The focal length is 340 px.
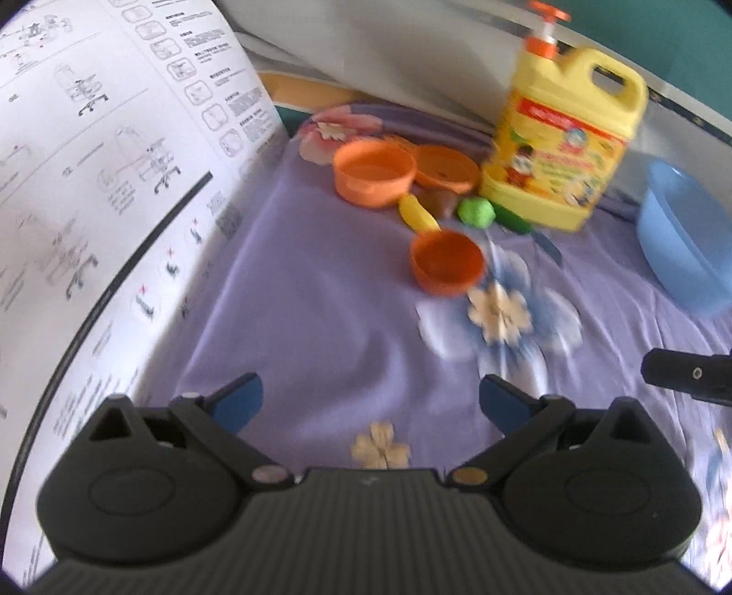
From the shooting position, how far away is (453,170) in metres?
0.40

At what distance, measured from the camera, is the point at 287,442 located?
21.4 centimetres

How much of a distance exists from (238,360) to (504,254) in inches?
10.94

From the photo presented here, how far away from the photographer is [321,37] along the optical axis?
363 mm

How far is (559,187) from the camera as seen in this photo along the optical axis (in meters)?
0.33

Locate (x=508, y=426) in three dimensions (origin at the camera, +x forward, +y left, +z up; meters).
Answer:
(0.109, -0.051, -0.048)

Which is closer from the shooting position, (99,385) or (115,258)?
(99,385)

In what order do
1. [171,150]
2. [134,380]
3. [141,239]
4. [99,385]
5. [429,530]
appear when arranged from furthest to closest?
[171,150], [141,239], [134,380], [99,385], [429,530]

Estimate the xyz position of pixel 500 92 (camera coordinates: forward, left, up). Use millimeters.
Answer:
(362, -171, 262)

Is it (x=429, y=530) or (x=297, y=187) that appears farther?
(x=297, y=187)

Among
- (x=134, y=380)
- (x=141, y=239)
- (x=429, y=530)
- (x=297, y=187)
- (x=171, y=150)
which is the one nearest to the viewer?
(x=429, y=530)

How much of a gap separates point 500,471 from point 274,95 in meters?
0.57

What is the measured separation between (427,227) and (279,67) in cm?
34.9

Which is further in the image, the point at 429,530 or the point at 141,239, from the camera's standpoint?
the point at 141,239

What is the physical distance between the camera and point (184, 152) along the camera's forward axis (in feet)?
1.01

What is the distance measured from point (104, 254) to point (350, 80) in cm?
35.8

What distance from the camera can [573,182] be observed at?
318mm

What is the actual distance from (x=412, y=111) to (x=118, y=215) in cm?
37.6

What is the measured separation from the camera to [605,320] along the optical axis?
0.976 feet

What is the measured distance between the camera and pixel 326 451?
8.36 inches

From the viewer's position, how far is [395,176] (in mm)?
384

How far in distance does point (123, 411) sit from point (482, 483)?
93 millimetres

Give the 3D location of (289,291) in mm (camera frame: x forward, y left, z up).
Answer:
(288, 68, 2)
